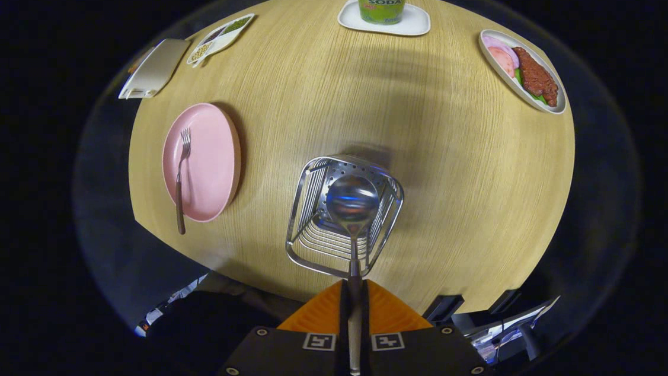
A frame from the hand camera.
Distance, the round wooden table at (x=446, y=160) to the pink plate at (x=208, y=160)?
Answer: 34.1 centimeters
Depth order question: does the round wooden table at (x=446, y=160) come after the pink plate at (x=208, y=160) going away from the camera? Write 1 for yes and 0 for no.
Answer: 0
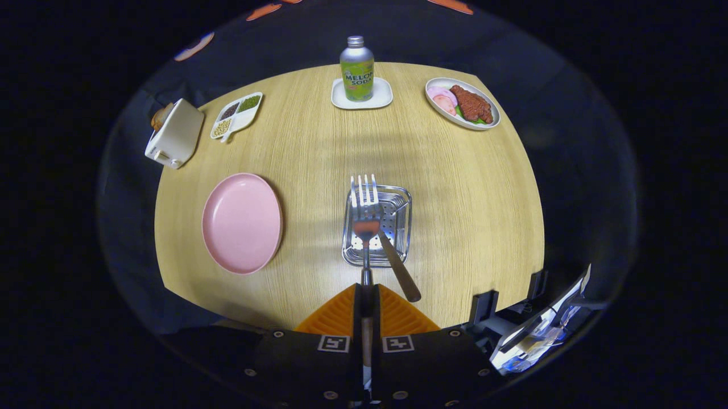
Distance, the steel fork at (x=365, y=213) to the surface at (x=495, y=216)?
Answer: 27.4 centimeters
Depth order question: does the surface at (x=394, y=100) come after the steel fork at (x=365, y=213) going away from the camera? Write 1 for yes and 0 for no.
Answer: 1
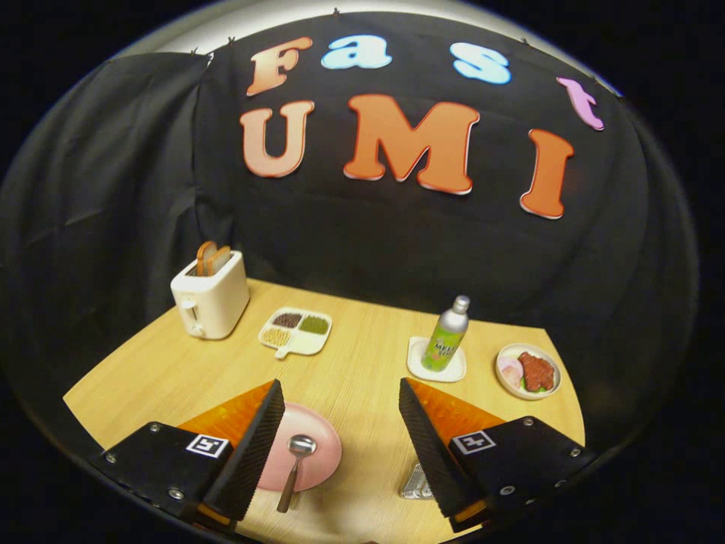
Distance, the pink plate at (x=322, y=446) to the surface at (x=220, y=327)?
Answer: 37.1 centimeters
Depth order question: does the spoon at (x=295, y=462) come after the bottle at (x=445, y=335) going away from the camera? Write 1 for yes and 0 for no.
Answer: 0
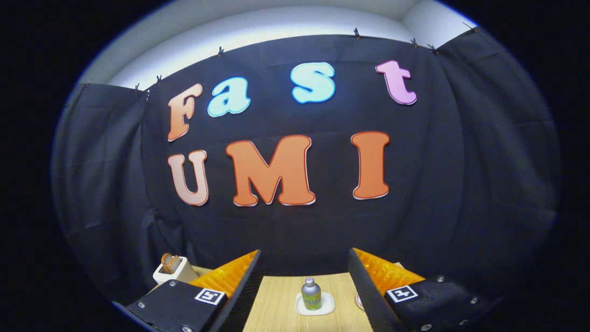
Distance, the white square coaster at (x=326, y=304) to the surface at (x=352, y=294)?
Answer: 10.8 centimeters
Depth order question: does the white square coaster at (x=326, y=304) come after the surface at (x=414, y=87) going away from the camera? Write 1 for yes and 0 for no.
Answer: 0
